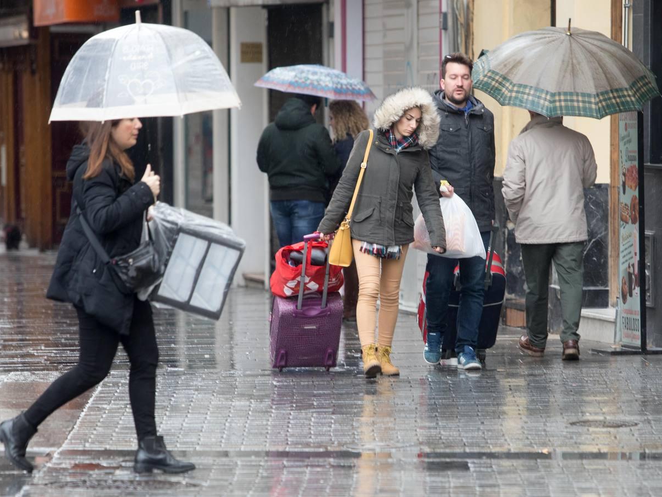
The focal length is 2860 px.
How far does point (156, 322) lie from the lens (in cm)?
2429

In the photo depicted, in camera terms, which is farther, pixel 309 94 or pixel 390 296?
pixel 309 94

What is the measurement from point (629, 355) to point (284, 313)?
2.70 m

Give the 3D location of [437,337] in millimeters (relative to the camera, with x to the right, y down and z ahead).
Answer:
(677, 561, 18106)

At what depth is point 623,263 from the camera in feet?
63.6

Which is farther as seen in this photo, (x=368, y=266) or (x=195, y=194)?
(x=195, y=194)

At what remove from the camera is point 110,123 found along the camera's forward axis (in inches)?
493

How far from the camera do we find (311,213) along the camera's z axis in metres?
23.2

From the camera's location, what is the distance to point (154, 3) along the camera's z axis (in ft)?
115

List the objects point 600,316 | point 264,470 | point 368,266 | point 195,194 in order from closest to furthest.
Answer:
point 264,470, point 368,266, point 600,316, point 195,194

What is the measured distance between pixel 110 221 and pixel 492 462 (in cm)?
213

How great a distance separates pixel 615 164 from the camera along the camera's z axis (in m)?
21.1

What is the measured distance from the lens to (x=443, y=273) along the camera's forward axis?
17528 mm

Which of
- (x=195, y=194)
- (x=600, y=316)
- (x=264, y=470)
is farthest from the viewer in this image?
(x=195, y=194)

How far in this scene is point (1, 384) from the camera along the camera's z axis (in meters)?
17.4

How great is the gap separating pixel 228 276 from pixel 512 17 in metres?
10.3

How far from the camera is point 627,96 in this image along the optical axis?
17835 mm

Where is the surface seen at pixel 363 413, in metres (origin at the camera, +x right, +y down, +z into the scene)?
(0.17, 0.88, 15.16)

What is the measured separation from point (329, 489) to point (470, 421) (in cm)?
287

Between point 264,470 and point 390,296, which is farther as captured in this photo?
point 390,296

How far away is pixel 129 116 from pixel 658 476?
9.12 ft

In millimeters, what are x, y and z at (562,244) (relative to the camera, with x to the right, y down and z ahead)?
(1508, -23, 18602)

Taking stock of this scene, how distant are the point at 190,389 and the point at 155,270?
14.9 feet
